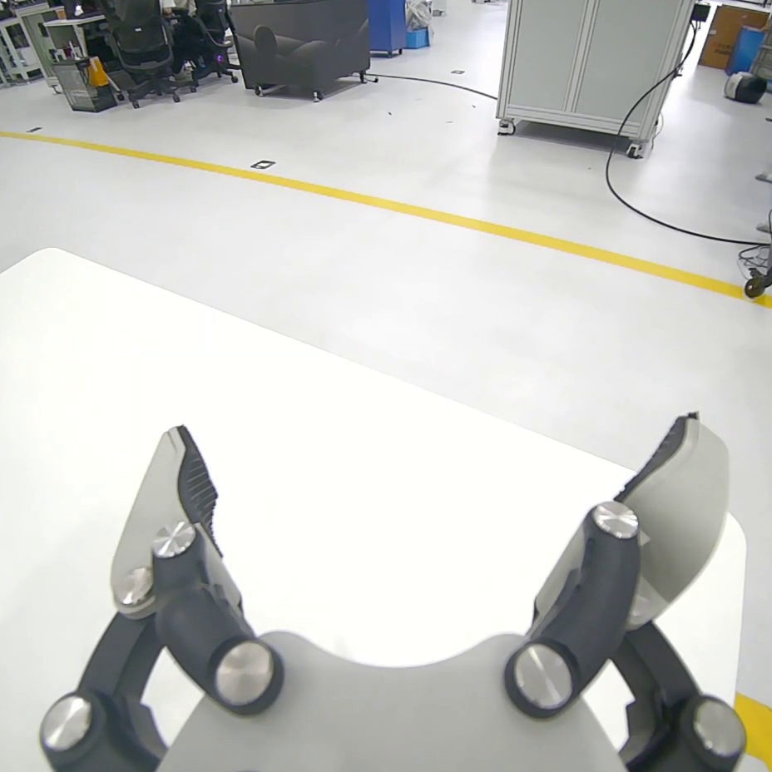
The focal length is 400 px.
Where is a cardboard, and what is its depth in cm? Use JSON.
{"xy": [722, 34], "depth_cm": 384.1}
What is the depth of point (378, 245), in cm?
166.9
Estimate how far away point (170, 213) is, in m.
1.849
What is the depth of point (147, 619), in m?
0.076
